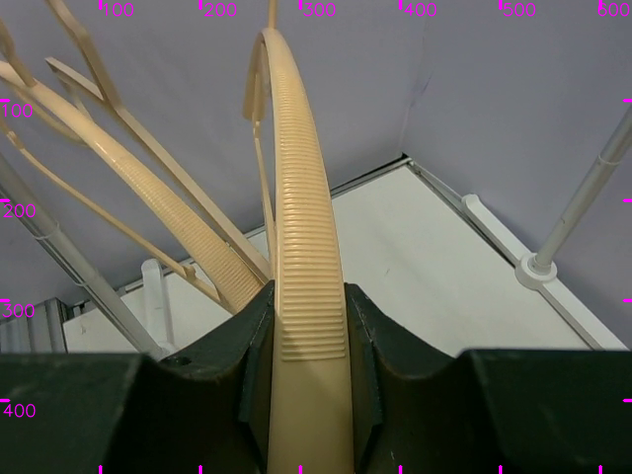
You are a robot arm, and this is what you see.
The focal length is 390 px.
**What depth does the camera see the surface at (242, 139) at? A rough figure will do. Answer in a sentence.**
The scene depth at the surface at (242, 139) is 63 cm.

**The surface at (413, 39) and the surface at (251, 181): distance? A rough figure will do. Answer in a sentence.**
The estimated distance from the surface at (251, 181) to the surface at (413, 39) is 38 cm.

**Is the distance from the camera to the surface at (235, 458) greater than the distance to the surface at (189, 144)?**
No

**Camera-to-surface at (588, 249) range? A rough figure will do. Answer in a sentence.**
The camera sees the surface at (588, 249) at a depth of 57 cm.

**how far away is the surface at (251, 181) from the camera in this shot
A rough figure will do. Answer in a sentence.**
Relative to the camera, the surface at (251, 181) sits at a depth of 70 cm.

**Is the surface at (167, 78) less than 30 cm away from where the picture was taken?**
No

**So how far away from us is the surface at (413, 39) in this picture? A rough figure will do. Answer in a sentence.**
The estimated depth of the surface at (413, 39) from the camera is 67 cm.

